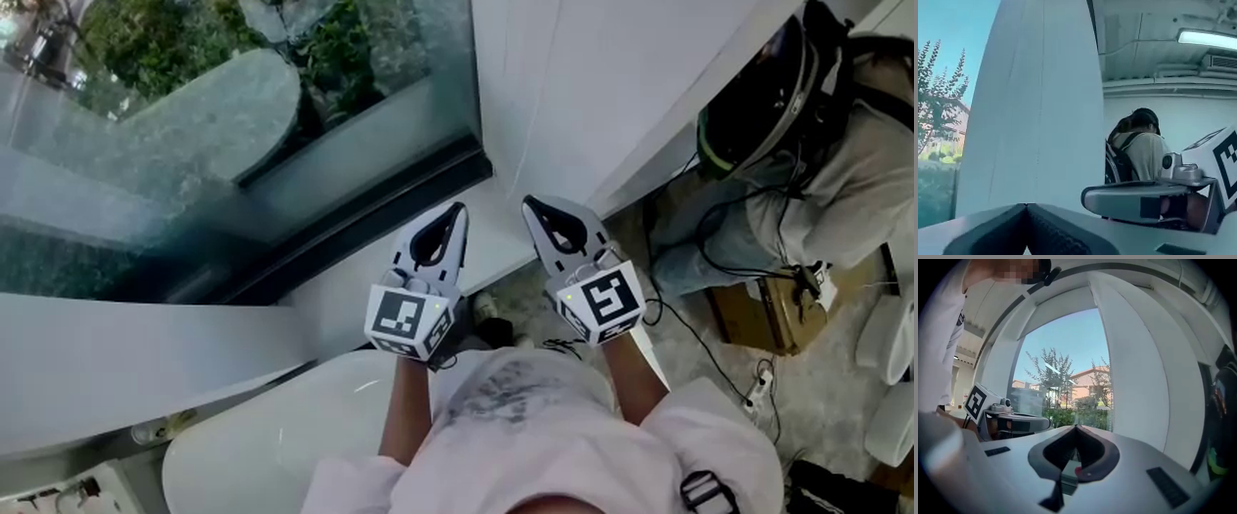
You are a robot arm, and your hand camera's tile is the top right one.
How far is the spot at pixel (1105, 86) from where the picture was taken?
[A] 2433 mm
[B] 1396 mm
A
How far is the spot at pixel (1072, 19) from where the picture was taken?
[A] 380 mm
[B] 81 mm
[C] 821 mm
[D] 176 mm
A
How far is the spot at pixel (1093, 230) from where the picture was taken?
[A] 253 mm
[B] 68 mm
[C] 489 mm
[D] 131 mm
B
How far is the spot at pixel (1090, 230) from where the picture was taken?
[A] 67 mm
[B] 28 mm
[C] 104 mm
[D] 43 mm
A
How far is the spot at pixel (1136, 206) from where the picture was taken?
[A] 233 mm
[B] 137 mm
B
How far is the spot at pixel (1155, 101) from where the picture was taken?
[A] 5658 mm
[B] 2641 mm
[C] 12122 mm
B
